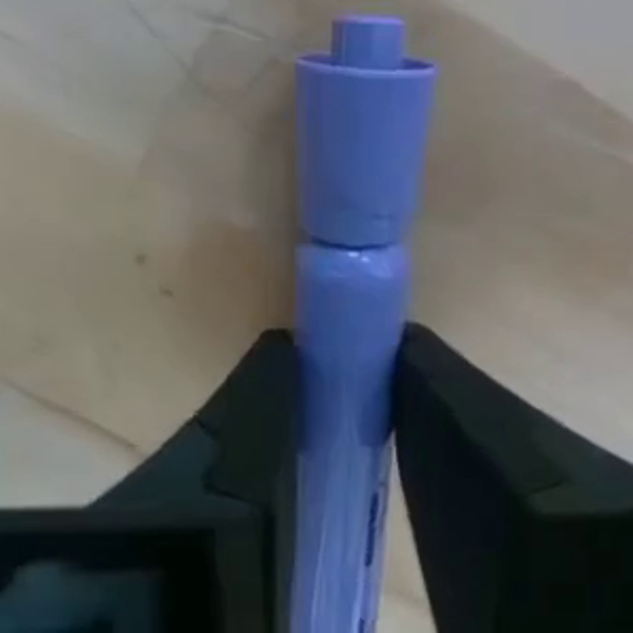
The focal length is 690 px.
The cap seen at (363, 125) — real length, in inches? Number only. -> 1.2
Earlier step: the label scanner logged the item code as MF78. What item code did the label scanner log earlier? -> MF78
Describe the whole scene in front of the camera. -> A purple-blue marker with its cap on is upright in the view, between two black gripper fingers. Behind it is a pale beige and whitish surface with faint lines and a couple of small dark spots. The image is slightly blurry.
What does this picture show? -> It shows a purple-blue marker between the black fingers of a gripper, against a pale beige surface.
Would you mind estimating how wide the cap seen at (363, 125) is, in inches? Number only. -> 0.7
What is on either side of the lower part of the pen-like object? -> The black gripper fingers
